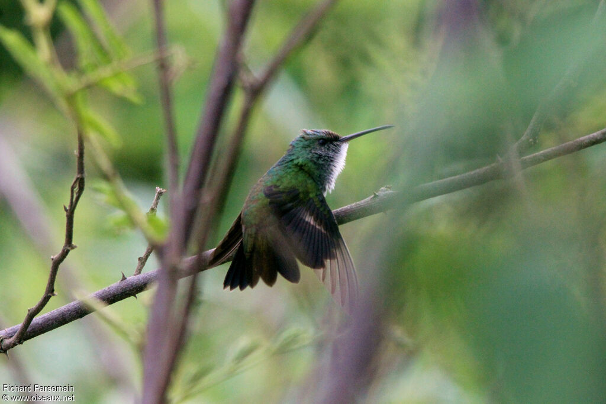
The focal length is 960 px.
What's the physical length of the thin brown branch at (150, 246) (mm)? Number only.
=> 26
Camera distance of the thin brown branch at (150, 246) (mm)? Number only.
=> 265
need distance the hummingbird at (295, 221) to the thin brown branch at (150, 246)
I need it in mm. Number only.
=> 109
What depth does the camera see the hummingbird at (295, 221) at (mm)? Number only.
=> 367
